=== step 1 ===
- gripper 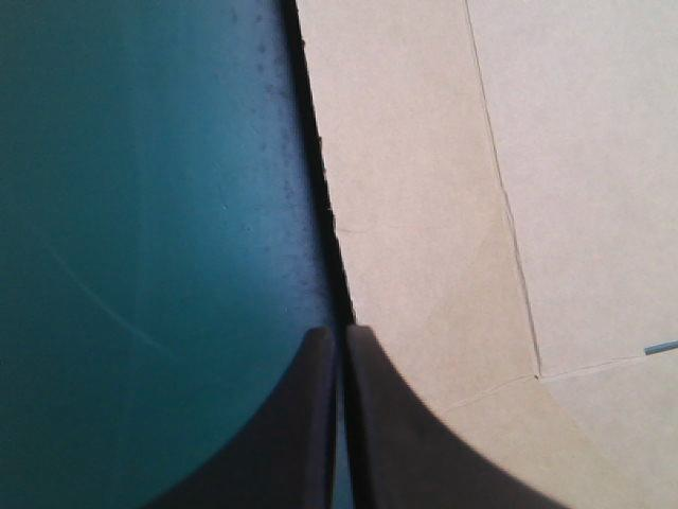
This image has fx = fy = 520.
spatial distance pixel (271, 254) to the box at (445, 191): 91 mm.
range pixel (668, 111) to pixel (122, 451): 316 mm.
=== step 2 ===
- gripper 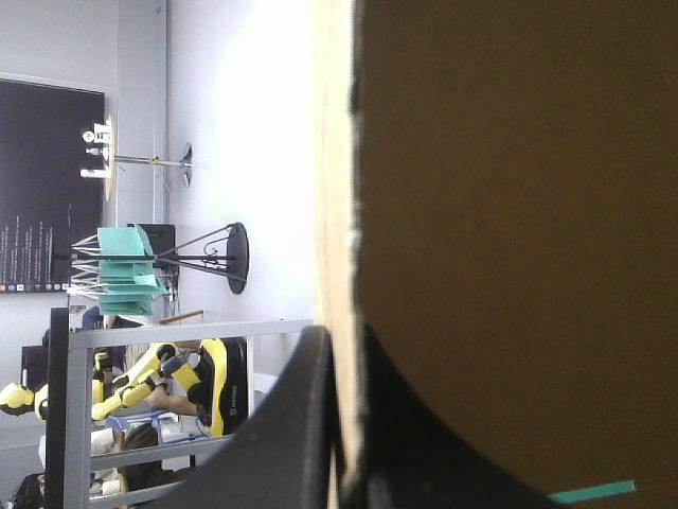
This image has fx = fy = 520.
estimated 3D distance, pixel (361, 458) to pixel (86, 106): 4082 mm.
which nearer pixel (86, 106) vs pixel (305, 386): Pixel (305, 386).
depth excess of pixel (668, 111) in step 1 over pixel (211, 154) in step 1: 40 mm.
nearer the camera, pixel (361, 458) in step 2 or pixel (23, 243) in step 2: Pixel (361, 458) in step 2.
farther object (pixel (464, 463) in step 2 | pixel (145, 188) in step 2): Pixel (145, 188) in step 2.
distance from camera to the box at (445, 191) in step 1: 259 mm.
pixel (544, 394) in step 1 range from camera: 256 mm.
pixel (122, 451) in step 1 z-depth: 222 mm.
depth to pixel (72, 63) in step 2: 3686 mm.
